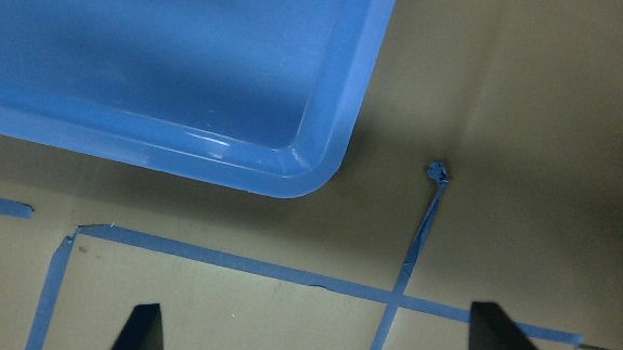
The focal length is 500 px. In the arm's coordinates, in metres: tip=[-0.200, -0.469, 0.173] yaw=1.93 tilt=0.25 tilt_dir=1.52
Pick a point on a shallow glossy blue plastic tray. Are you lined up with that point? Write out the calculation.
Shallow glossy blue plastic tray: at (89, 39)
Going straight down, the gripper lands at: (244, 177)
Offset right in the picture ≈ -0.083 m
Offset up in the picture ≈ 0.083 m
Picture right, in the arm's axes = (cos(yaw), sin(yaw)) = (cos(1.93), sin(1.93)) = (-0.352, 0.936)
Picture up, in the arm's axes = (-sin(yaw), cos(yaw)) = (-0.936, -0.352)
Move = offset right × picture right + offset up × picture up = -0.083 × (-0.352, 0.936) + 0.083 × (-0.936, -0.352) = (-0.048, -0.107) m
Target = tip + move = (-0.200, -0.469) + (-0.048, -0.107) = (-0.248, -0.576) m
Distance to move = √((-0.048)² + (-0.107)²) = 0.117 m
Lined up (within 0.02 m)? 0.117 ≥ 0.02, so no
